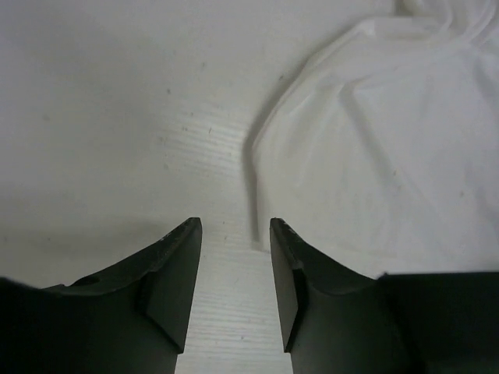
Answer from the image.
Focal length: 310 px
Relative to my fingers, the white garment @ (376, 149) is on my right.
In the gripper's forward direction, the gap from the tips to the white garment @ (376, 149) measures ten centimetres.
